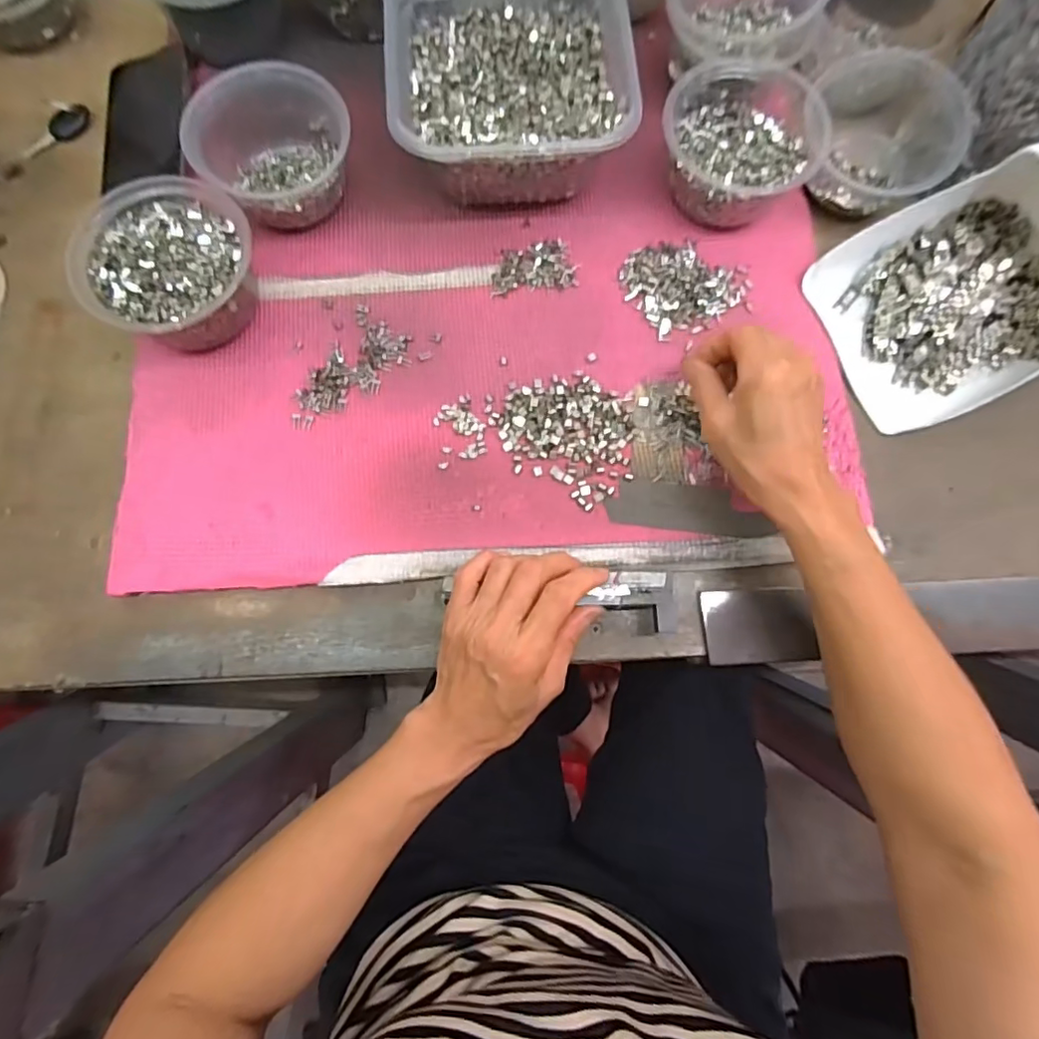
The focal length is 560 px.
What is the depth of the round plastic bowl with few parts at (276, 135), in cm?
41.8
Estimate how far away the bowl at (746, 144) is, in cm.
42.9
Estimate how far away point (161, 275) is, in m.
0.372
